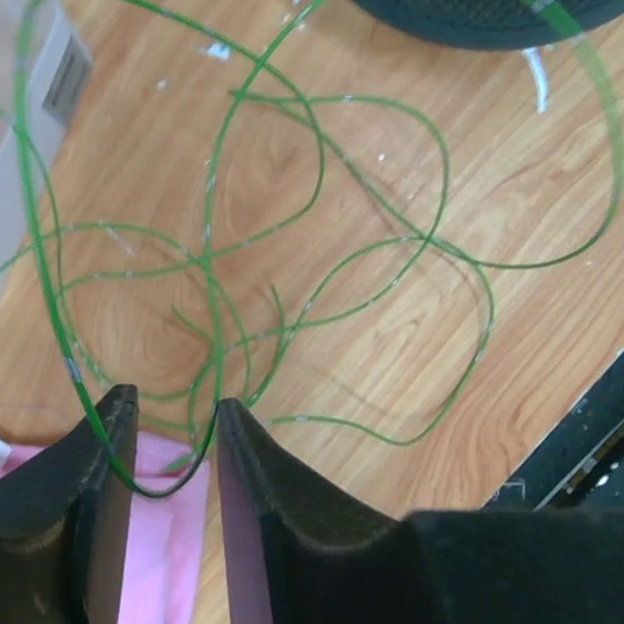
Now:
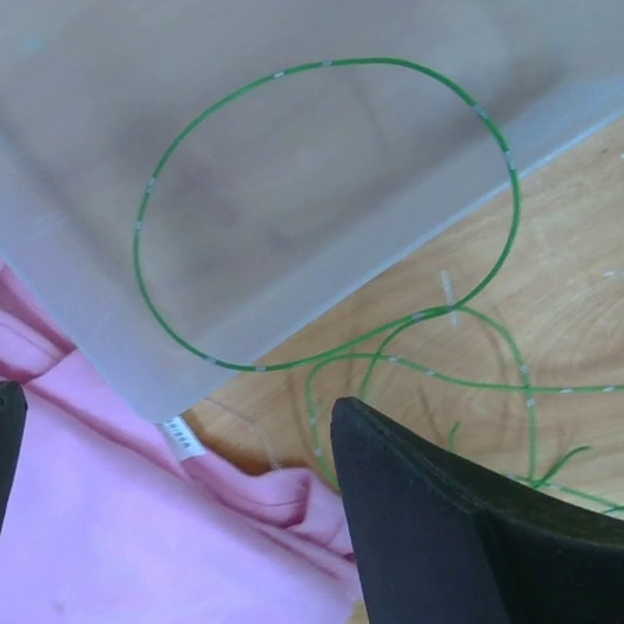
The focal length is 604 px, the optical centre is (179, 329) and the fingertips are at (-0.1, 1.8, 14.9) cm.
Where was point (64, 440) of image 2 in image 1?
out of view
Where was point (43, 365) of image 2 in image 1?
out of view
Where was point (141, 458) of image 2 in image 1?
out of view
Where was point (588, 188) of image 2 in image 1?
[152, 117]
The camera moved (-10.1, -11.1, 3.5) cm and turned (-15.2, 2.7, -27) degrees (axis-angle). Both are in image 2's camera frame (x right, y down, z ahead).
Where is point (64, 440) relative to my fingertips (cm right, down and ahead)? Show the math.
Match in image 1: out of view, so can't triangulate
Depth: about 22.7 cm
Right of the camera = (x - centre x) * depth / focal length = (64 - 179) * 22.7 / 604 = -4.3 cm
Down from the camera = (y - centre y) * depth / focal length = (440 - 329) * 22.7 / 604 = 4.2 cm
From the fingertips = (right, down, depth) - fingertips = (-4.3, 4.2, 22.7) - (-0.1, 1.8, 14.9) = (-4.2, 2.4, 7.8) cm
Is that point where the fingertips would close? no
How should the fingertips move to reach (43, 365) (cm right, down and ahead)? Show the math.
Match in image 1: out of view, so can't triangulate
Depth: about 23.4 cm
Right of the camera = (x - centre x) * depth / focal length = (43 - 179) * 23.4 / 604 = -5.3 cm
Down from the camera = (y - centre y) * depth / focal length = (365 - 329) * 23.4 / 604 = 1.4 cm
From the fingertips = (right, down, depth) - fingertips = (-5.3, 1.4, 23.4) - (-0.1, 1.8, 14.9) = (-5.2, -0.4, 8.5) cm
Is that point where the fingertips would close? no
